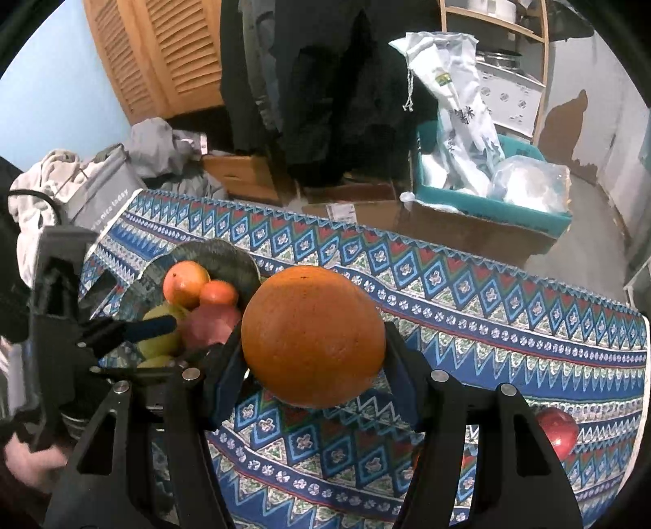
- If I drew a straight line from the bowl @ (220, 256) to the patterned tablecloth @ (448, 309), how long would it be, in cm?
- ~28.0 cm
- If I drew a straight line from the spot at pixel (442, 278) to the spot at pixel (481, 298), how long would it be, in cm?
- ~5.3 cm
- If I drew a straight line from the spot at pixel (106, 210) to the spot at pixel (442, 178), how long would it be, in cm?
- ~77.5 cm
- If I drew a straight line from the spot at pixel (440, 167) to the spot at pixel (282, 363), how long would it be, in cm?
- ~51.1 cm
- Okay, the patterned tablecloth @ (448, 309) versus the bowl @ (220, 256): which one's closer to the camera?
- the patterned tablecloth
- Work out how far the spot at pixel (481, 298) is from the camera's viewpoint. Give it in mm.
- ~237 mm
